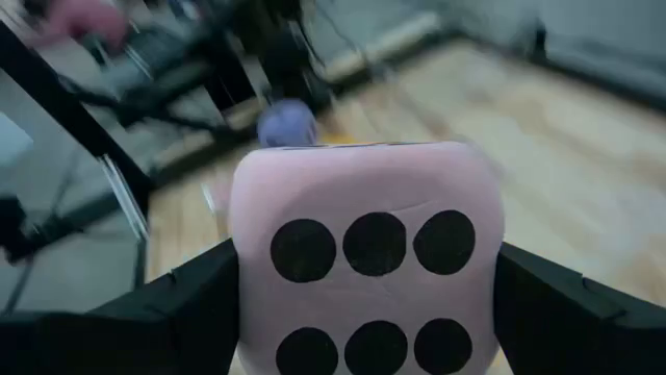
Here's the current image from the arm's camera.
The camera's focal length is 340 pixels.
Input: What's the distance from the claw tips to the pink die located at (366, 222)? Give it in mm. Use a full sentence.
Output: Distance from the claw tips to the pink die located at (366, 222) is estimated at 28 mm.
